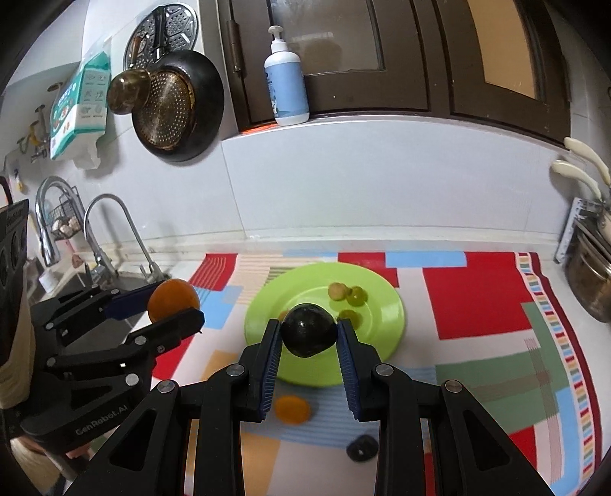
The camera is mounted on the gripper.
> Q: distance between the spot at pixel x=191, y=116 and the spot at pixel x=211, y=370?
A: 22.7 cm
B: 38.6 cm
B
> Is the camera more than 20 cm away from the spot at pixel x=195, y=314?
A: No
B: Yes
A
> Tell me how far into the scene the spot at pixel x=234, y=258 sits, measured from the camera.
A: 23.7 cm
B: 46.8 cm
B
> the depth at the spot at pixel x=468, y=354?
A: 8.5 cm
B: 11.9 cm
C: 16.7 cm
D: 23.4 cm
D
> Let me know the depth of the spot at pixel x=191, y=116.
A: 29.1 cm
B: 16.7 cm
A
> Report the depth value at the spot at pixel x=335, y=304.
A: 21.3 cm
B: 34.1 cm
B
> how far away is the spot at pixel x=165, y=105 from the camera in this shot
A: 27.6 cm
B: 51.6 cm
A
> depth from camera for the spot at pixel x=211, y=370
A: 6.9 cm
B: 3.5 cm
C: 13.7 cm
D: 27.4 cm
D
